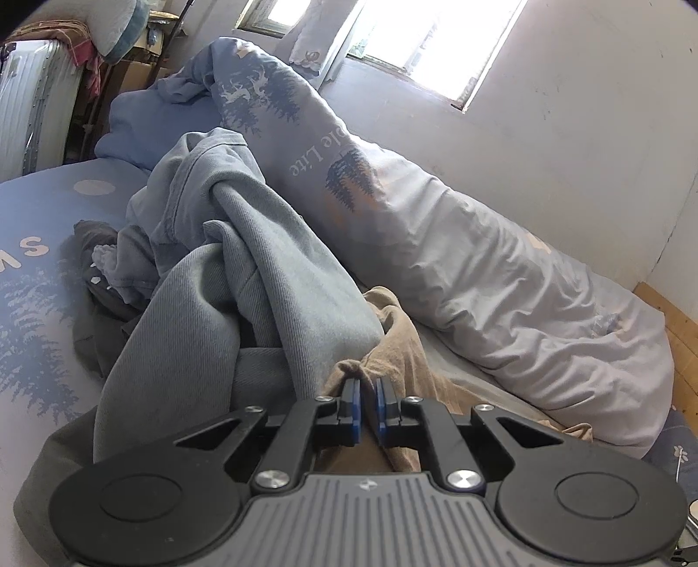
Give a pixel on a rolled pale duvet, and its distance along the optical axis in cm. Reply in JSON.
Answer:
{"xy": [480, 244], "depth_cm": 67.4}

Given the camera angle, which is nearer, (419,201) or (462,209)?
(419,201)

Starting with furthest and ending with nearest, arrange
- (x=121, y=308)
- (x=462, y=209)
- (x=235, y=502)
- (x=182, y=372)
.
(x=462, y=209) → (x=121, y=308) → (x=182, y=372) → (x=235, y=502)

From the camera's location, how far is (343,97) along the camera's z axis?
96.6cm

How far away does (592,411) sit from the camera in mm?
481

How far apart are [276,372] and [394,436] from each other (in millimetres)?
69

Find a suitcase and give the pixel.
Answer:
(31, 100)

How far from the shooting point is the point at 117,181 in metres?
0.480

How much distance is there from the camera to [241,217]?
0.559 ft

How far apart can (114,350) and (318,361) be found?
20.4 centimetres

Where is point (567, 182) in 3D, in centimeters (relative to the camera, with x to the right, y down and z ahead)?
(75.8, -46.9, 100.5)

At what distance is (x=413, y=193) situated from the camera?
1.955 ft

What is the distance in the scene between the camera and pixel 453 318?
537 millimetres

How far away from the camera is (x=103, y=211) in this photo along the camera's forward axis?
1.265 feet

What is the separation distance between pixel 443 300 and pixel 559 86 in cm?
104.1

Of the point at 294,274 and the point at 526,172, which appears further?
the point at 526,172

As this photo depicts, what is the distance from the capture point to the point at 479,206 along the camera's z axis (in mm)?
773

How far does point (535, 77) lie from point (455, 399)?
116.2cm

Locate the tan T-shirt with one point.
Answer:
(392, 349)

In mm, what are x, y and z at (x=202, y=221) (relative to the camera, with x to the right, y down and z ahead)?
(-106, -54, 186)
